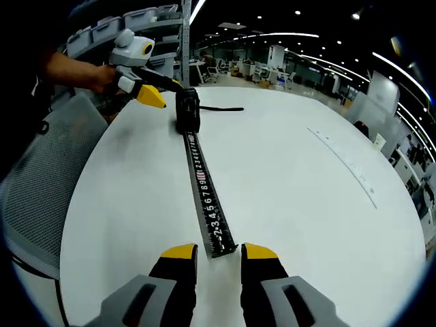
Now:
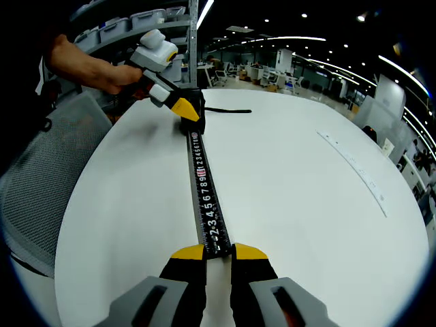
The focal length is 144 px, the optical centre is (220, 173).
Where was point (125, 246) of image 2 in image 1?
[130, 245]
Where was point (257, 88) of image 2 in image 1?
[249, 85]
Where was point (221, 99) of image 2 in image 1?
[215, 97]
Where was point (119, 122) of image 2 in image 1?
[114, 123]
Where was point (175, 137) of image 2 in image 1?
[172, 137]
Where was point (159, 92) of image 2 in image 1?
moved
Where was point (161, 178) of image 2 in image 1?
[161, 177]
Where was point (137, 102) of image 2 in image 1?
[131, 102]
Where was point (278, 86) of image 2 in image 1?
[270, 81]
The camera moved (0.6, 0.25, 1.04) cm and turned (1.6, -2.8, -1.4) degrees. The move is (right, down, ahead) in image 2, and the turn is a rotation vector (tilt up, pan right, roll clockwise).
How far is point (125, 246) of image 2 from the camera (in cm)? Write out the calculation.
In image 1: (130, 245)
Lens distortion: too large to triangulate
Estimated depth ≈ 11.6 cm
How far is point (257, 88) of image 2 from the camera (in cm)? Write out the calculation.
In image 1: (249, 85)
Lens distortion: too large to triangulate
Estimated depth ≈ 367.6 cm
